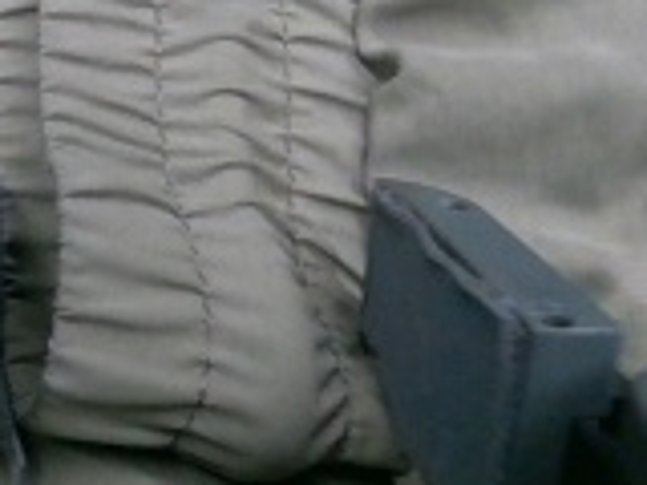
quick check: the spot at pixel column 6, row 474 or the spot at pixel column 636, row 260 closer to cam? spot at pixel column 6, row 474
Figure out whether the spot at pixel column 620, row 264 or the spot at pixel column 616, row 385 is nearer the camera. spot at pixel column 616, row 385
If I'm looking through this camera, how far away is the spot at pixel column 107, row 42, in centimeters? 10.1
